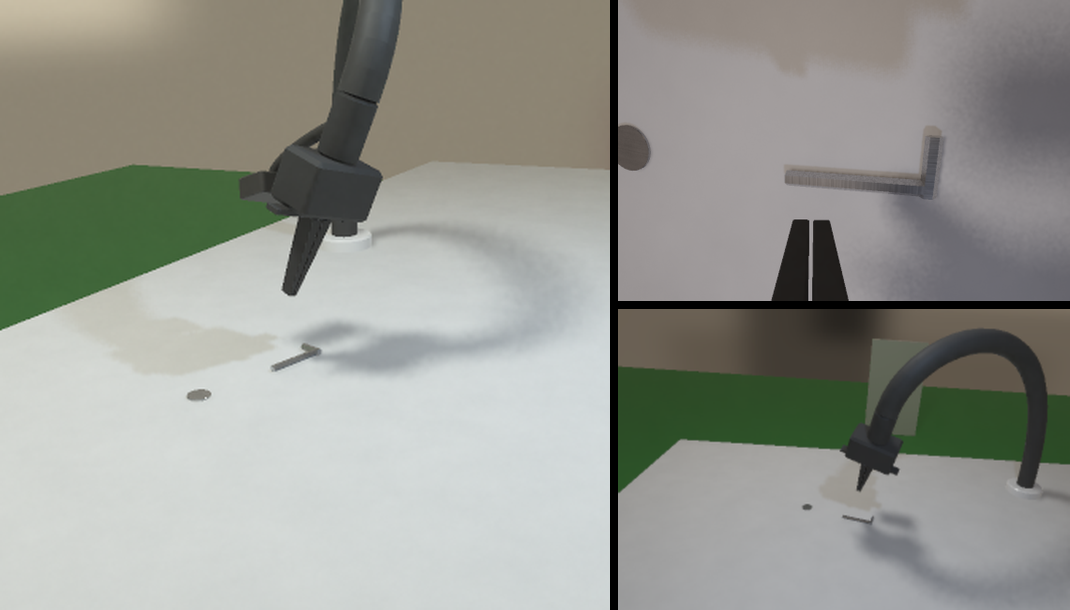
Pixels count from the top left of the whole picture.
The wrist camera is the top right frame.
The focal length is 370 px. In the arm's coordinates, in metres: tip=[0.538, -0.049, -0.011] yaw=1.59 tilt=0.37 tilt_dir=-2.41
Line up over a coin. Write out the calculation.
Coin: at (629, 148)
Where the gripper would land: (853, 172)
Gap right in the image ~ -0.121 m
Gap up in the image ~ 0.004 m
Image right, in the arm's axes = (cos(yaw), sin(yaw)) = (cos(1.59), sin(1.59)) = (-0.019, 1.000)
Image up, in the arm's axes = (-sin(yaw), cos(yaw)) = (-1.000, -0.019)
Move = gap right * image right + gap up * image up = -0.121 * (-0.019, 1.000) + 0.004 * (-1.000, -0.019) = (-0.002, -0.121) m
New position = tip + move = (0.538, -0.049) + (-0.002, -0.121) = (0.536, -0.170) m
Length of the move = sqrt((-0.002)**2 + (-0.121)**2) = 0.121 m
Lined up before the move (within 0.02 m)? 0.121 >= 0.02, so no
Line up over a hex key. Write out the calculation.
Hex key: at (880, 184)
Where the gripper would land: (853, 172)
Gap right in the image ~ 0.014 m
Gap up in the image ~ -0.003 m
Image right, in the arm's axes = (cos(yaw), sin(yaw)) = (cos(1.59), sin(1.59)) = (-0.019, 1.000)
Image up, in the arm's axes = (-sin(yaw), cos(yaw)) = (-1.000, -0.019)
Move = gap right * image right + gap up * image up = 0.014 * (-0.019, 1.000) + (-0.003) * (-1.000, -0.019) = (0.003, 0.014) m
New position = tip + move = (0.538, -0.049) + (0.003, 0.014) = (0.541, -0.035) m
Length of the move = sqrt(0.003**2 + 0.014**2) = 0.014 m
Lined up before the move (within 0.02 m)? 0.014 < 0.02, so yes
